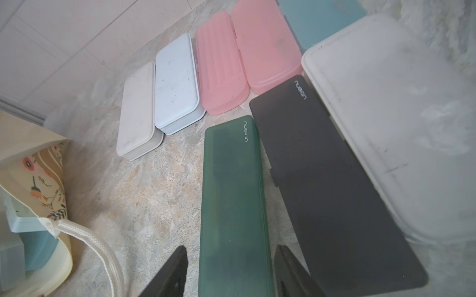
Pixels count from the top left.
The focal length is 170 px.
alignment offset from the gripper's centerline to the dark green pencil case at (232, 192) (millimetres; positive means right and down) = [-1, 24]
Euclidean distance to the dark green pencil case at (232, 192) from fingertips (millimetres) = 83
